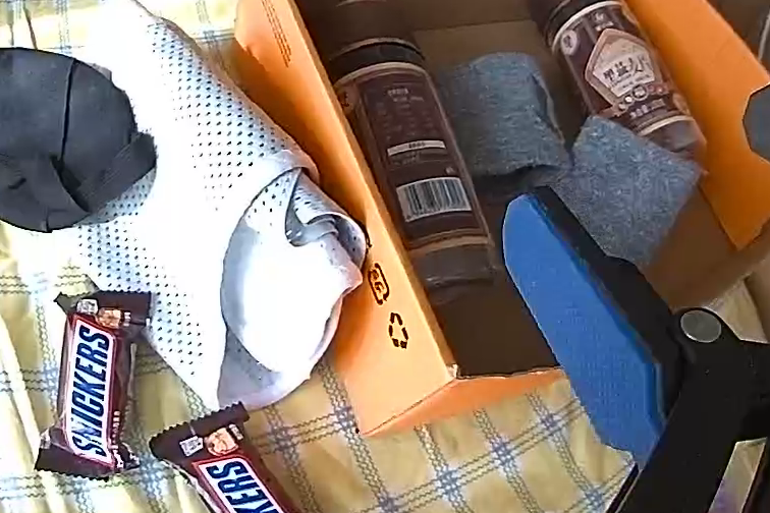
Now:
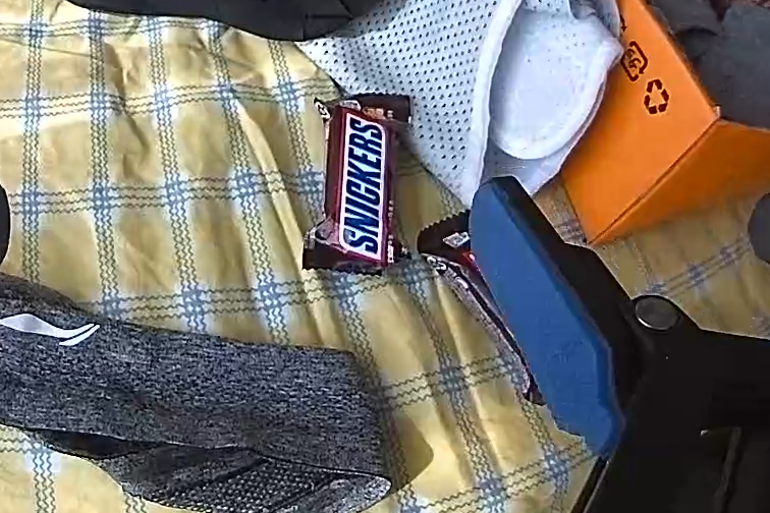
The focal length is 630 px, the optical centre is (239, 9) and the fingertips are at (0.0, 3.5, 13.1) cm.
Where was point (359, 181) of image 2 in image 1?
[83, 392]
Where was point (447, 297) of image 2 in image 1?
[187, 496]
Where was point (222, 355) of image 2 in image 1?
out of view
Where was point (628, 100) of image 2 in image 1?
[377, 320]
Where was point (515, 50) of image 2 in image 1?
[245, 263]
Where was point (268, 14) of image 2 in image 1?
[14, 205]
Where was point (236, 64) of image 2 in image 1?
out of view
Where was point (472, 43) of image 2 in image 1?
[196, 254]
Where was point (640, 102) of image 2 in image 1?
[386, 328]
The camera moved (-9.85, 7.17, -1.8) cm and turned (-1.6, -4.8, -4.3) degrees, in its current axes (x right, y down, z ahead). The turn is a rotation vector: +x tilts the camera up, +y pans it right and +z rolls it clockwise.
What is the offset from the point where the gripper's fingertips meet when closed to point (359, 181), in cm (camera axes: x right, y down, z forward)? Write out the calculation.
In image 1: (83, 392)
Lens distortion: too large to triangulate
Depth ≈ 23.0 cm
Right of the camera ≈ 4.6 cm
Down from the camera ≈ 6.5 cm
Offset = (right, down, depth) - fingertips = (4.6, 6.5, 23.0) - (0.0, 3.5, 13.1) = (4.6, 3.0, 9.9) cm
Is that point where the fingertips would close? no
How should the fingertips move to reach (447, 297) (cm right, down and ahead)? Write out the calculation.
In image 1: (187, 496)
Lens distortion: too large to triangulate
Depth ≈ 21.5 cm
Right of the camera ≈ 8.0 cm
Down from the camera ≈ 11.1 cm
Offset = (right, down, depth) - fingertips = (8.0, 11.1, 21.5) - (0.0, 3.5, 13.1) = (8.0, 7.6, 8.4) cm
Is that point where the fingertips would close? no
